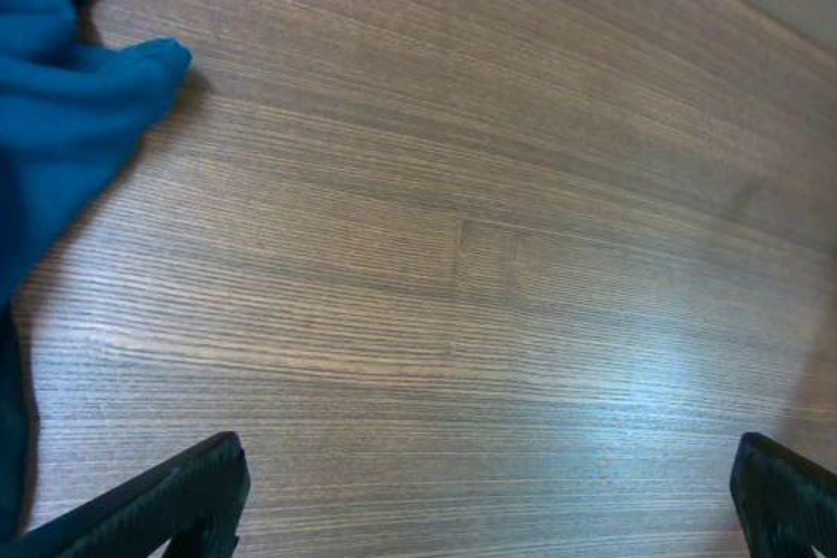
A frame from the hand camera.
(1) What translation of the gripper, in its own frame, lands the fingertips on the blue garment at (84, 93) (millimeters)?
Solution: 163 to the left, 52 up, 140 forward
